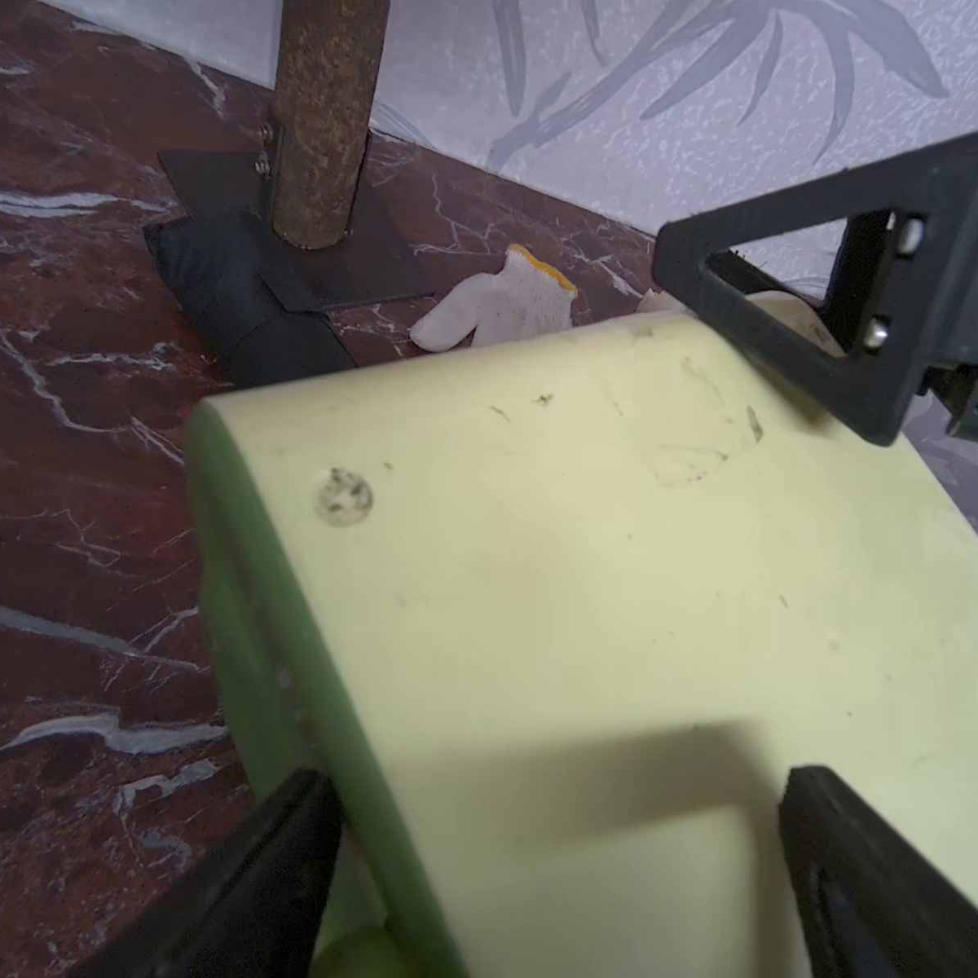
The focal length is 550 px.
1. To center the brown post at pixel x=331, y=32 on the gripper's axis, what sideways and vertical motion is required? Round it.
Left 12cm, up 16cm.
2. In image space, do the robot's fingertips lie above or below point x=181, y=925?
Above.
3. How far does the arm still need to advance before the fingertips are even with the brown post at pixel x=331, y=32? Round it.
30cm.
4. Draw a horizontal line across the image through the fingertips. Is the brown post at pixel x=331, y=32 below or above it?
Above.
